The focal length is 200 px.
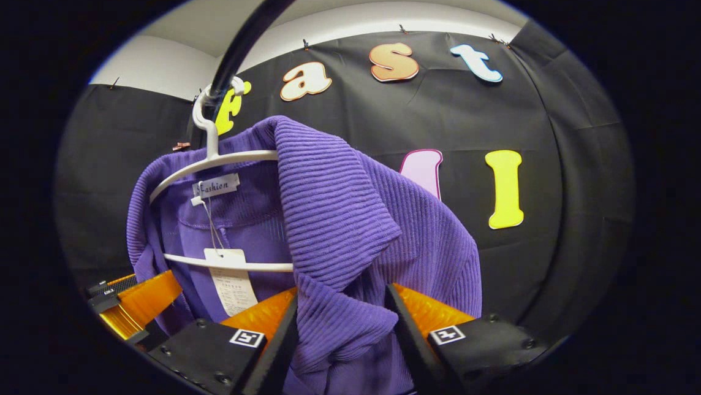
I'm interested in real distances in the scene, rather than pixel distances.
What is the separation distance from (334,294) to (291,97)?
82.2 centimetres

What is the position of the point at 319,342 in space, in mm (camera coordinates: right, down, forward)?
(-17, 93, 81)

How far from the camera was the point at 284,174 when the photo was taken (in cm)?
10.1

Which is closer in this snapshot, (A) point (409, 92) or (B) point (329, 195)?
(B) point (329, 195)

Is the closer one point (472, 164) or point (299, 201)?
point (299, 201)

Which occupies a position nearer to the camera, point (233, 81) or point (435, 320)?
point (435, 320)

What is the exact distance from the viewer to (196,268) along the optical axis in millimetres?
136

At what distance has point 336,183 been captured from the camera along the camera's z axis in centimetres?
10.9

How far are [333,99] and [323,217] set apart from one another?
0.691 m

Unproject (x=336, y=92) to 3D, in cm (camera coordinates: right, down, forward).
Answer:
(-5.1, -44.8, 64.1)

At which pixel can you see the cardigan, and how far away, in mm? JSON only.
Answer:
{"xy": [342, 217], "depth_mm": 103}

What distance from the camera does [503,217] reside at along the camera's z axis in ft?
1.646

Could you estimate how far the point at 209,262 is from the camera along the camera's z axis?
5.23 inches

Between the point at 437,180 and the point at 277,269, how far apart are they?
0.546 meters

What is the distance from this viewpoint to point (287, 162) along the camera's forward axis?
10.1 cm

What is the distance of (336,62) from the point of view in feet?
2.115

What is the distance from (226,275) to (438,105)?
73.9 centimetres

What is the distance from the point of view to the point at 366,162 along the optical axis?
0.422 feet
